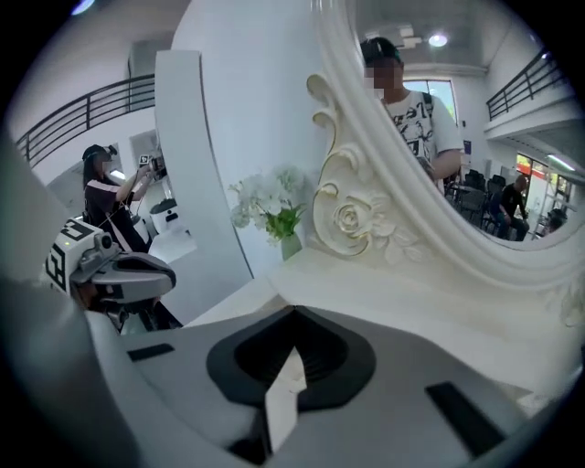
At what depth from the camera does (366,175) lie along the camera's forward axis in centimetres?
17.0

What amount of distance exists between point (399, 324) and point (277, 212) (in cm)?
23.1

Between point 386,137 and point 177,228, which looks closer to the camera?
point 386,137

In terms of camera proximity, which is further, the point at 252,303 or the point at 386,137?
the point at 252,303

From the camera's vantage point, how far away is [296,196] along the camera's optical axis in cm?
34.6

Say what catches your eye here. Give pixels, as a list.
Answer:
- person (101, 197)

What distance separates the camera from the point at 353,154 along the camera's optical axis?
16.4 centimetres

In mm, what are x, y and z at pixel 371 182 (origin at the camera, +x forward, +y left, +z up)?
(170, -108, 76)

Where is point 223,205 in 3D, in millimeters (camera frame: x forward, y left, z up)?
(745, 411, 187)

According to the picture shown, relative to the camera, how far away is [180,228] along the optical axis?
109.2cm

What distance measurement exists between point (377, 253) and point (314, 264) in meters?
0.121

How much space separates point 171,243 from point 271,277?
101.5cm

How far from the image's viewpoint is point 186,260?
64.8 centimetres

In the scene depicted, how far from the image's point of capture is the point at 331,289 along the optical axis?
21.5 centimetres

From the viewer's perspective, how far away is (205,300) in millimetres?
755

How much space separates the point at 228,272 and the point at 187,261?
0.912 ft

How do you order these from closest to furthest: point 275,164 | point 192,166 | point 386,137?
1. point 386,137
2. point 275,164
3. point 192,166

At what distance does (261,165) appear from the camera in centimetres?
40.1
